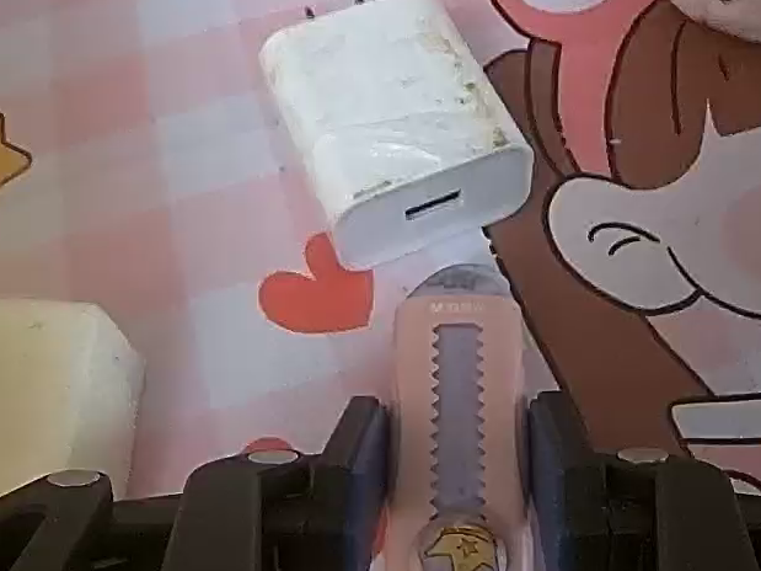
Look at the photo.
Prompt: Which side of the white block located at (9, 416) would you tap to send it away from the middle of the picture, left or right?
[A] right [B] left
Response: A

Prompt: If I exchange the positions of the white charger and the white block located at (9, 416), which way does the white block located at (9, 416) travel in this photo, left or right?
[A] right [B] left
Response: A

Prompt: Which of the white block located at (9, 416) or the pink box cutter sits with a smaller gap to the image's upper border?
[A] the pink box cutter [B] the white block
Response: A

